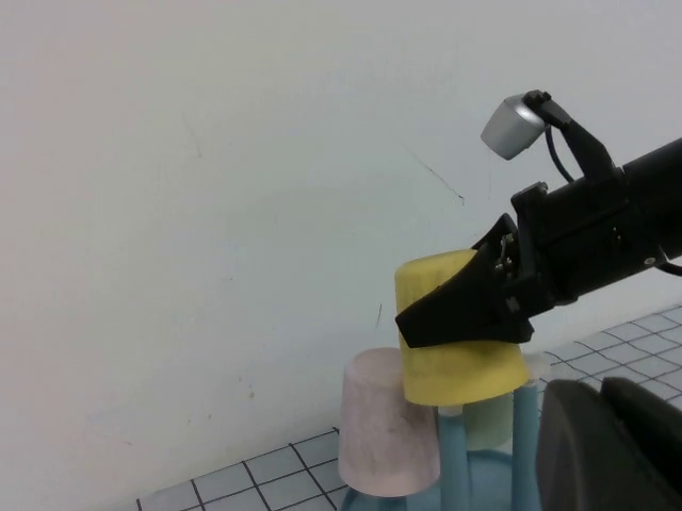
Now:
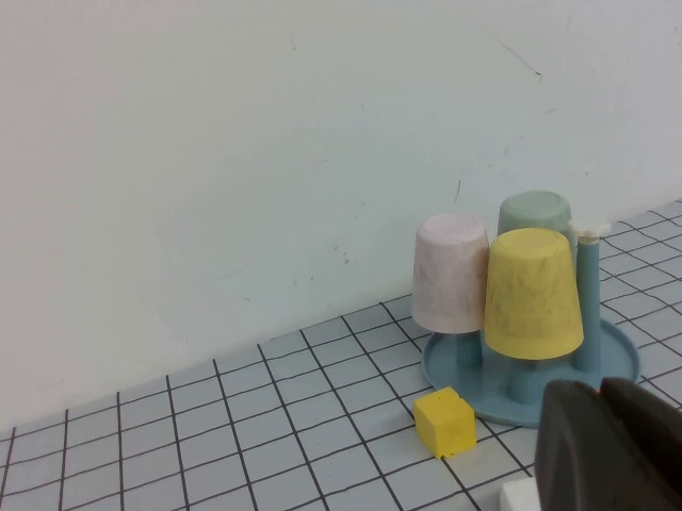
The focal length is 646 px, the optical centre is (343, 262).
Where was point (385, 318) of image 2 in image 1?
[295, 465]
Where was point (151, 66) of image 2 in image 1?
[24, 165]
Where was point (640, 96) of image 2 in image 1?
hidden
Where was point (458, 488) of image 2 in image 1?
out of view
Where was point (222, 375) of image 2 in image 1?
out of view
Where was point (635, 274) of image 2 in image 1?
hidden
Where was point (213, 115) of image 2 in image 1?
[98, 224]
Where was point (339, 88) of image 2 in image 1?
[249, 201]
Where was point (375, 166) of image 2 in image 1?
[288, 287]
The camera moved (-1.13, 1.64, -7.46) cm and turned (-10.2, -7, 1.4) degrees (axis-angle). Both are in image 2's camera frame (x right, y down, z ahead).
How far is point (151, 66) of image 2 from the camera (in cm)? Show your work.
In image 1: (24, 165)
Lens distortion: small
Without the rotation = (24, 165) rotated by (10.2, 7, -1.4) degrees = (103, 58)
Disparity in x = 103 - 151 = -48 px
Pixels from centre = 103 - 343 = -240 px
Depth = (focal length · move right - pixels from centre · move ahead) / disparity = (646 · (-1.13) - (-240) · (-7.46)) / (-48) = (-729.98 - 1790.4) / (-48) = -2520.38 / (-48) = 52.5 cm
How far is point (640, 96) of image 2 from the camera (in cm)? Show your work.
In image 1: hidden, so can't triangulate
Depth ≈ 76.8 cm
